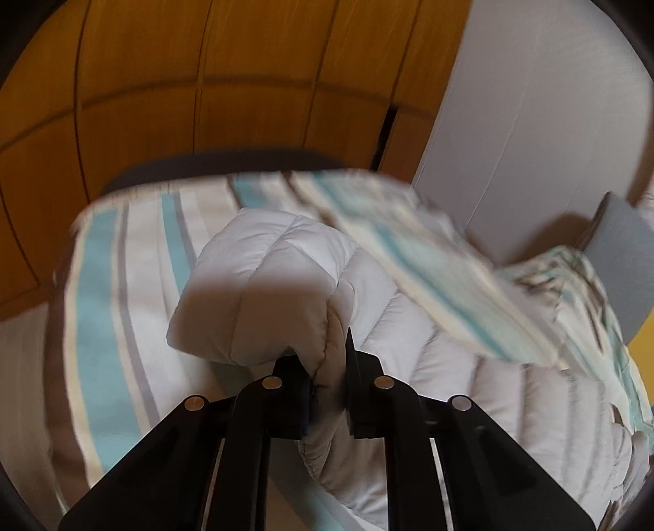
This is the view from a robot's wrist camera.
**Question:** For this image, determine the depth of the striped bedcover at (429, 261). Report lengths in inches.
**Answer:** 11.4 inches from the camera.

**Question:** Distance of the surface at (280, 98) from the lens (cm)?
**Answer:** Its depth is about 65.6 centimeters.

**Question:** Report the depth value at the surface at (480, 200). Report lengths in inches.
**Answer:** About 42.0 inches.

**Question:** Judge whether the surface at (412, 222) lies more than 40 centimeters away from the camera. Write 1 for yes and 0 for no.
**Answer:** 0

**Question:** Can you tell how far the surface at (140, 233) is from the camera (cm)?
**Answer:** 22.0 centimeters or so.

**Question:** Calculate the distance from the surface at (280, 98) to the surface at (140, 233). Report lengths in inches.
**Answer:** Somewhere around 26.6 inches.

